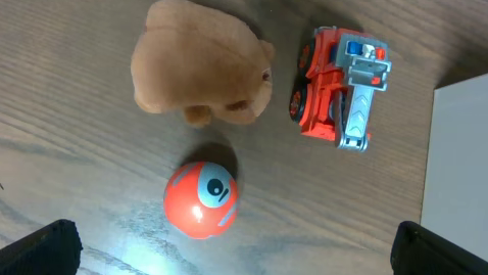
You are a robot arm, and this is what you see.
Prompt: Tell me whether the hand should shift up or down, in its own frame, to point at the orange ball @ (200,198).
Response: It's down.

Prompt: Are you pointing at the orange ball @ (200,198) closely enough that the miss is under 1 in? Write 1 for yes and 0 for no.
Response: 0

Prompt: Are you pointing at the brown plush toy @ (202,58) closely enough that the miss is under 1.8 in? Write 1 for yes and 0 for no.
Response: 1

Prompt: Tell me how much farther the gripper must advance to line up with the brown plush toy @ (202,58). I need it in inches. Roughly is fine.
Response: 5 in.

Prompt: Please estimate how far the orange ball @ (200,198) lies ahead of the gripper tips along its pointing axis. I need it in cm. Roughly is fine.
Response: I'd say 12 cm.

